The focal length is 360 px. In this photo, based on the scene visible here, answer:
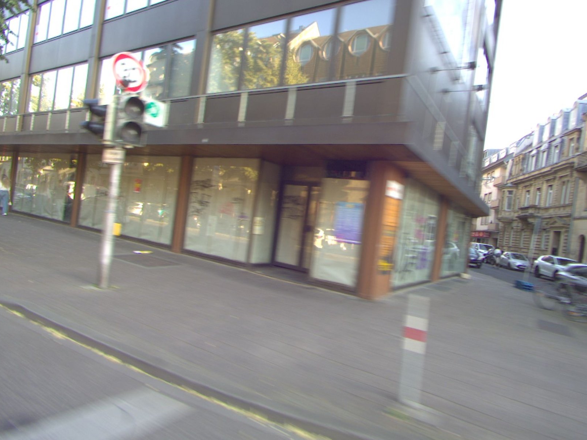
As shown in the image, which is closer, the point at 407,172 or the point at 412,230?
the point at 407,172

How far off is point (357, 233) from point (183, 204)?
217 inches

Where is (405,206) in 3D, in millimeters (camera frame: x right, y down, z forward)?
(2676, -309, 8489)

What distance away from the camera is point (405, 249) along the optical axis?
878 centimetres

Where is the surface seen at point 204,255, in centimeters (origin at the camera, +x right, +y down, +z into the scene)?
(-242, 95, 1007)

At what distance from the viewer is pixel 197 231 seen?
10370mm

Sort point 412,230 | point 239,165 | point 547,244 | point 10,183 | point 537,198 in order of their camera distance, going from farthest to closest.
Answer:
1. point 537,198
2. point 547,244
3. point 10,183
4. point 239,165
5. point 412,230

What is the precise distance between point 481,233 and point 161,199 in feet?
152

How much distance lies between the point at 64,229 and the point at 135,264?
717 centimetres

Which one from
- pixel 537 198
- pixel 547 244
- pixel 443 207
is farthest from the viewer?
pixel 537 198

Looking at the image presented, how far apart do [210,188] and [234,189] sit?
0.91 metres

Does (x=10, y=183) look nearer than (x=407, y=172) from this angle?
No

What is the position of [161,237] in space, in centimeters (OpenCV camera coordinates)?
(-398, 53, 1126)

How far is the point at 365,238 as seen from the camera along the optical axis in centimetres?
741

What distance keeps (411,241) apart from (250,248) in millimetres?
4062

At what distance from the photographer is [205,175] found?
10368 millimetres

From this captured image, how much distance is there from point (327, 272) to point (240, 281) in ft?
6.20

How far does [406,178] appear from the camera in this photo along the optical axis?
794 centimetres

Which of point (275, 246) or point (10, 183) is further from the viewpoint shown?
point (10, 183)

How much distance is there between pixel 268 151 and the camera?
7.93m

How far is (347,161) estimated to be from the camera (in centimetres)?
785

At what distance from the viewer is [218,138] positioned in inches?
321

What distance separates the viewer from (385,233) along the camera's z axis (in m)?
7.35
